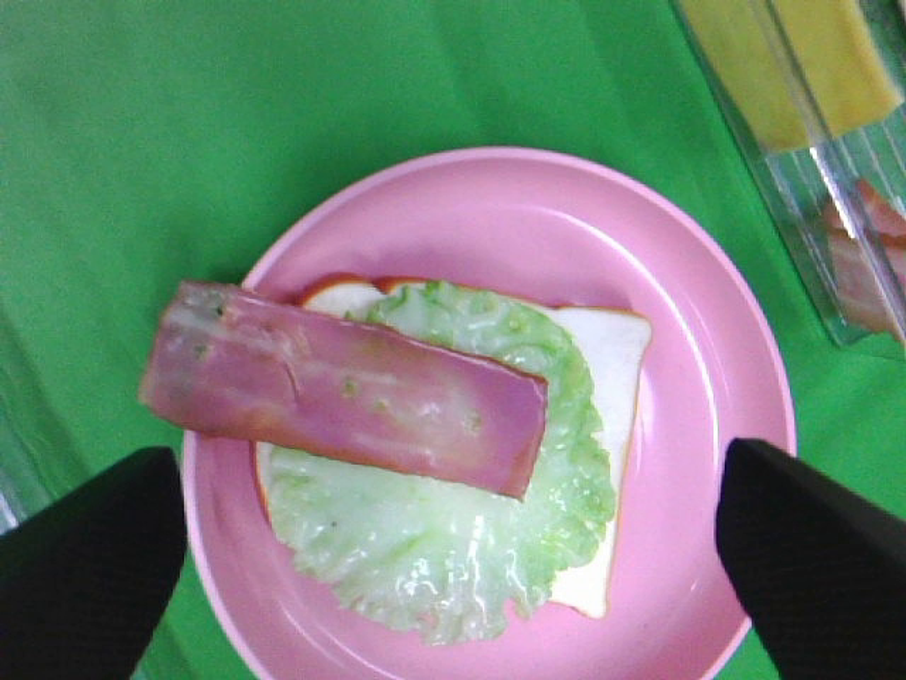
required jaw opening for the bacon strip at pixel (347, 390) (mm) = 42
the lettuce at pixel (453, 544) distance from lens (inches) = 9.1
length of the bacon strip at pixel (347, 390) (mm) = 124
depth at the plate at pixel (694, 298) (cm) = 26.1
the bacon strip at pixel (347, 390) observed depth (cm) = 21.9
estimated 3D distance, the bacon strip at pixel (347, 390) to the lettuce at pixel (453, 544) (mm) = 64
